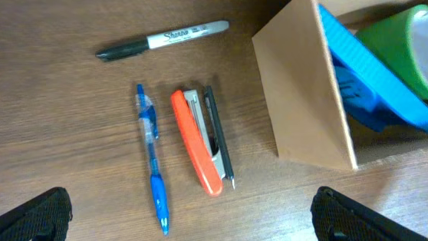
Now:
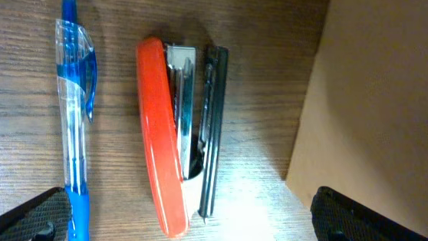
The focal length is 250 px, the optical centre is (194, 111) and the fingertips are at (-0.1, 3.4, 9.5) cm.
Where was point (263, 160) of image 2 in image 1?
[257, 145]
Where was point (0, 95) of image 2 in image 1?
[115, 136]
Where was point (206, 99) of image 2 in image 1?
[210, 115]
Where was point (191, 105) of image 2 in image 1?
[202, 118]
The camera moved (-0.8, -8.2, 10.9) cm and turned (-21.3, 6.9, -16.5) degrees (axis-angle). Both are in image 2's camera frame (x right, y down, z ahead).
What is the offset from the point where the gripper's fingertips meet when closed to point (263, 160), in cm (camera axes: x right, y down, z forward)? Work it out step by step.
Same point in image 1: (257, 145)
Lens distortion: small
With the camera's turn undone = (257, 145) rotated by (21.3, -6.9, 16.5) degrees = (228, 64)
Parallax in y = 64 - 160 = -96 px
Pixels from centre = 64 - 111 = -47 px
Depth = (focal length * move down - pixels from centre * move ahead) / parallax = (250 * (-8.2) - (-47) * 10.9) / (-96) = (-2050 - (-512.3)) / (-96) = -1537.7 / (-96) = 16.0 cm
Right of the camera = (x - centre x) * depth / focal length = (263 - 194) * 16.0 / 250 = 4.4 cm
Down from the camera = (y - centre y) * depth / focal length = (160 - 111) * 16.0 / 250 = 3.1 cm
From the fingertips = (right, down, depth) - fingertips = (4.4, 3.1, 16.0) - (-0.1, 3.4, 9.5) = (4.5, -0.3, 6.5) cm
If I closed now, would that point be between the fingertips? no
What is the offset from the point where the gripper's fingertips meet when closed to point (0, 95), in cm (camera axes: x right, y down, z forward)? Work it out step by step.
Same point in image 1: (115, 136)
Lens distortion: small
With the camera's turn undone = (115, 136) rotated by (21.3, -6.9, 16.5) degrees = (85, 10)
Parallax in x = 85 - 0 = 85 px
Pixels from centre = 85 - 194 = -109 px
Depth = (focal length * move right - pixels from centre * move ahead) / parallax = (250 * (-0.8) - (-109) * 10.9) / 85 = (-200 - (-1188.1)) / 85 = 988.1 / 85 = 11.6 cm
Right of the camera = (x - centre x) * depth / focal length = (0 - 194) * 11.6 / 250 = -9.0 cm
Down from the camera = (y - centre y) * depth / focal length = (95 - 111) * 11.6 / 250 = -0.7 cm
From the fingertips = (right, down, depth) - fingertips = (-9.0, -0.7, 11.6) - (-0.1, 3.4, 9.5) = (-8.9, -4.1, 2.1) cm
If I closed now, would that point be between the fingertips? no
